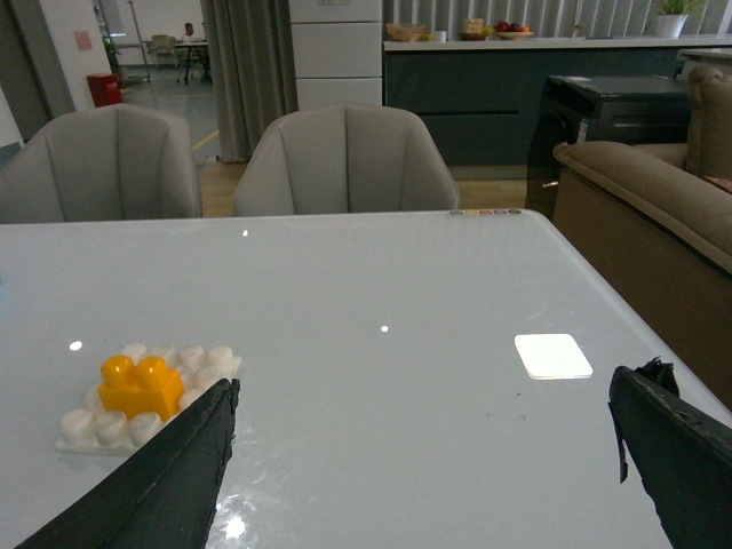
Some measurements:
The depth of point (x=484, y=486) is 0.38 m.
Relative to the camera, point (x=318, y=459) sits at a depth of 0.40 m.
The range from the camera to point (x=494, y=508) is 0.36 m.
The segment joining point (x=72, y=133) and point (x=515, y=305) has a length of 1.02 m.
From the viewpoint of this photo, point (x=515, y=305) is 0.61 m away.
